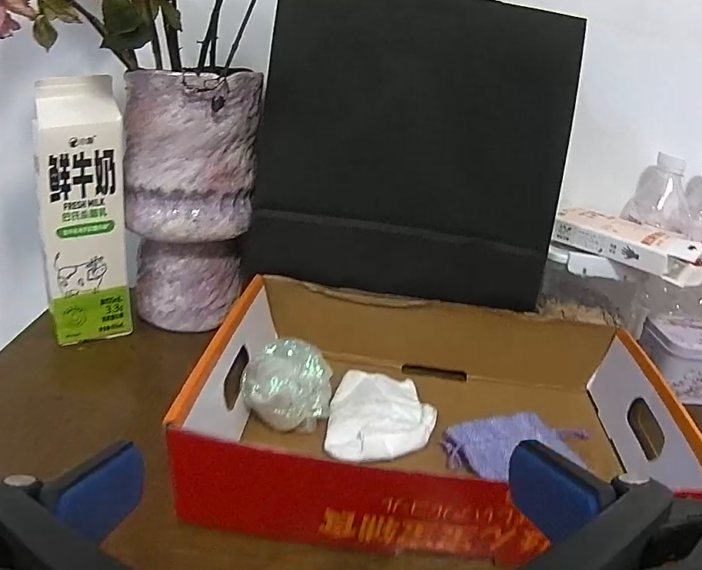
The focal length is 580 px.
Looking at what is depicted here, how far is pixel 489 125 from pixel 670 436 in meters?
0.276

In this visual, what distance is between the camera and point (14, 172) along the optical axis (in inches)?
23.19

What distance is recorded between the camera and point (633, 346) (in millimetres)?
440

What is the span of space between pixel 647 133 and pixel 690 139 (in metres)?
0.057

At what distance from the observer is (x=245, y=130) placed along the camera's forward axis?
0.475m

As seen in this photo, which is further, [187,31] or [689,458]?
[187,31]

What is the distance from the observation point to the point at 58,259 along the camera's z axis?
1.445 feet

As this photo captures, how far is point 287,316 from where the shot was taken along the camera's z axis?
1.631 feet

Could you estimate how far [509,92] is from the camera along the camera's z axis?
0.429 m

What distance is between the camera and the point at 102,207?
0.449 meters

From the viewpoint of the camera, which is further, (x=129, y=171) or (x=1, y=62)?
(x=1, y=62)

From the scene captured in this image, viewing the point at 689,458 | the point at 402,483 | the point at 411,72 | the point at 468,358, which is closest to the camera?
the point at 402,483

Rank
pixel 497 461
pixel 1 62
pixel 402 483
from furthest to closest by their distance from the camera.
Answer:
pixel 1 62 > pixel 497 461 > pixel 402 483

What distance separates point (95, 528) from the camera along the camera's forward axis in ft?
0.347

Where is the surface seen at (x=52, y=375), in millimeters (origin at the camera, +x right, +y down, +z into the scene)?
(-247, 74, 426)

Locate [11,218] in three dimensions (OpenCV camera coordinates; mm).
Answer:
(-412, -85, 610)

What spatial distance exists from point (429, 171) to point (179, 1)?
0.314 m

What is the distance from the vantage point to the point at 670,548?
0.258 ft

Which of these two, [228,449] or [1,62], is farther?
[1,62]

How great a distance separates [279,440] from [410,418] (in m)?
0.100

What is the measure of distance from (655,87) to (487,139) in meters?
0.246

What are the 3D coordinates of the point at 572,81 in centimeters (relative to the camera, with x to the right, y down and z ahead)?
(17.8, -16.4, 41.5)

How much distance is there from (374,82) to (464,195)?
0.387 feet
